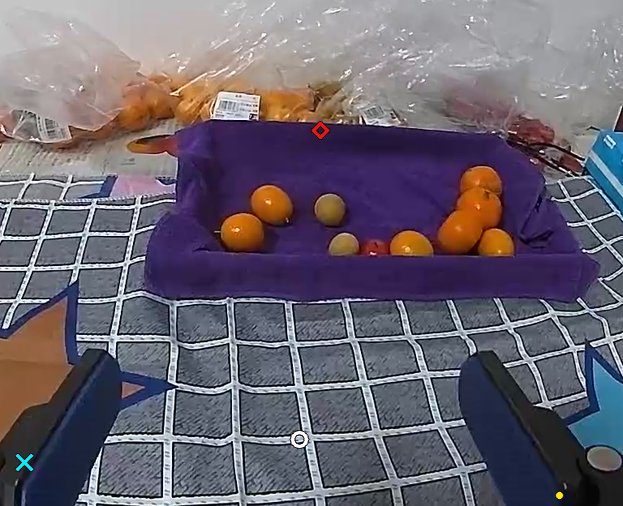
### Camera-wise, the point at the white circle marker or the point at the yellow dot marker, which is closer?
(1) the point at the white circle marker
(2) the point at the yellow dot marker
2

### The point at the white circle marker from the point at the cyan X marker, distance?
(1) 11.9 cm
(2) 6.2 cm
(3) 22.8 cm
3

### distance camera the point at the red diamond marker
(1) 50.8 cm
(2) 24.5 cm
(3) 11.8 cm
1

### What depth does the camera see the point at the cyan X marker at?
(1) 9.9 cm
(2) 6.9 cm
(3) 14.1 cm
2

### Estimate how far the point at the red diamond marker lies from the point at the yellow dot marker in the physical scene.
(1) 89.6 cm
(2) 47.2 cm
2

